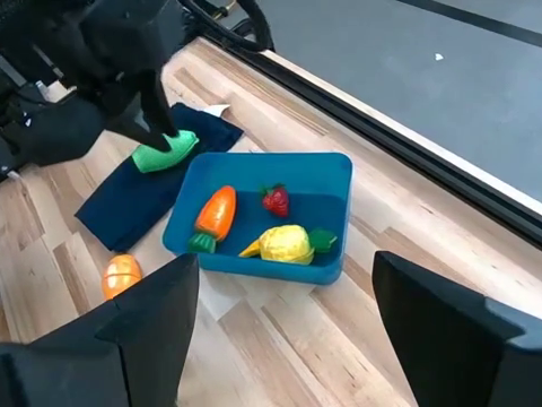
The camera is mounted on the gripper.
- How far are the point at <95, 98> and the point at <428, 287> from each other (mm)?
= 257
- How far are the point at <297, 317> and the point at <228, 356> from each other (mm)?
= 79
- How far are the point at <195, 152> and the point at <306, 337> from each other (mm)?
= 292
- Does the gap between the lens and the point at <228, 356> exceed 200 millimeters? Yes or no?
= yes
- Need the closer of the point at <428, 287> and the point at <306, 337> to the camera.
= point at <428, 287>
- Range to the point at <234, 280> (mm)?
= 407
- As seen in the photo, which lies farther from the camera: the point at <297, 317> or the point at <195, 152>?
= point at <195, 152>
